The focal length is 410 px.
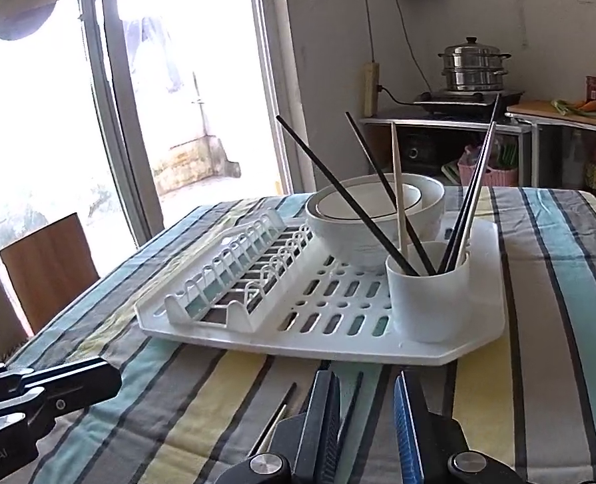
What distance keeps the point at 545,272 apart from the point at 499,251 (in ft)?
0.188

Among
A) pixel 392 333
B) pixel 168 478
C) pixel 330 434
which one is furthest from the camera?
pixel 392 333

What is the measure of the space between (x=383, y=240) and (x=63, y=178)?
4.077 ft

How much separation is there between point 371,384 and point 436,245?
0.431 feet

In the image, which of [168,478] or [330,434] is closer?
[330,434]

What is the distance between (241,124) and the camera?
72.79 inches

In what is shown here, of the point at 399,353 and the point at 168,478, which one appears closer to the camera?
the point at 168,478

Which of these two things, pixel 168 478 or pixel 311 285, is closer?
pixel 168 478

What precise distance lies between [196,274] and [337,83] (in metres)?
1.279

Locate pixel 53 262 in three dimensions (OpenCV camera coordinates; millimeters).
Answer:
(-760, 43, 1104)

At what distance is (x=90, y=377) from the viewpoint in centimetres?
17.6

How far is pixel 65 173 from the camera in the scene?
120.2 centimetres

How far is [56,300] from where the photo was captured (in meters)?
1.111

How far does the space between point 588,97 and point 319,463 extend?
67.42 inches

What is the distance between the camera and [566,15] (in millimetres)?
1203

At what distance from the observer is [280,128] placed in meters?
1.587

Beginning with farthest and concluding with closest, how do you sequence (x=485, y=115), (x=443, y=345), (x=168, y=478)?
(x=485, y=115)
(x=443, y=345)
(x=168, y=478)

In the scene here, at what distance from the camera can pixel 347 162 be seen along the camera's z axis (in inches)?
66.91

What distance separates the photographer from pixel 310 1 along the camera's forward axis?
4.583 ft

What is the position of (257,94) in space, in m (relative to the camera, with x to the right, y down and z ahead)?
(-0.180, -0.606, 1.611)

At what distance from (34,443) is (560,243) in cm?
52.6

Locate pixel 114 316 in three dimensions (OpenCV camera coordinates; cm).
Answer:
(-23.8, 8.9, 48.4)

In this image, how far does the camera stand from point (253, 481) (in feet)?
0.230
